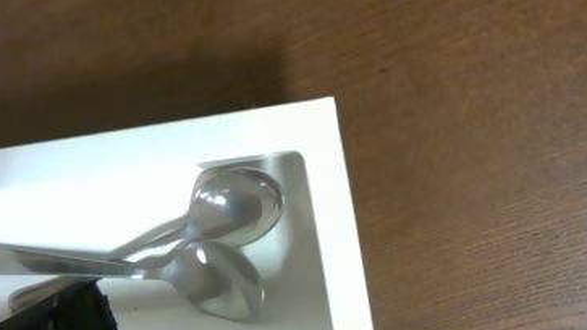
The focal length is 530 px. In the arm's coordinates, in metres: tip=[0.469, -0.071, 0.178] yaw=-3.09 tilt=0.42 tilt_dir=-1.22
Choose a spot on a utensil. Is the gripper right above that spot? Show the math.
Utensil: at (235, 211)
Spot straight below the gripper: (401, 175)
Offset right in the image ≈ -0.085 m
Offset up in the image ≈ -0.019 m
Image right, in the arm's axes = (cos(yaw), sin(yaw)) = (cos(-3.09), sin(-3.09)) = (-0.999, -0.052)
Image up, in the arm's axes = (-sin(yaw), cos(yaw)) = (0.052, -0.999)
Move = offset right × image right + offset up × image up = -0.085 × (-0.999, -0.052) + (-0.019) × (0.052, -0.999) = (0.084, 0.023) m
Goal = tip + move = (0.469, -0.071) + (0.084, 0.023) = (0.553, -0.048) m
Distance to move = √(0.084² + 0.023²) = 0.087 m
Lined up (within 0.02 m)? 0.087 ≥ 0.02, so no
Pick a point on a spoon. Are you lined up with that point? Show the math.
Spoon: at (209, 272)
Spot straight below the gripper: (401, 175)
Offset right in the image ≈ -0.100 m
Offset up in the image ≈ -0.052 m
Image right, in the arm's axes = (cos(yaw), sin(yaw)) = (cos(-3.09), sin(-3.09)) = (-0.999, -0.052)
Image up, in the arm's axes = (-sin(yaw), cos(yaw)) = (0.052, -0.999)
Move = offset right × image right + offset up × image up = -0.100 × (-0.999, -0.052) + (-0.052) × (0.052, -0.999) = (0.097, 0.057) m
Goal = tip + move = (0.469, -0.071) + (0.097, 0.057) = (0.566, -0.014) m
Distance to move = √(0.097² + 0.057²) = 0.113 m
Lined up (within 0.02 m)? 0.113 ≥ 0.02, so no
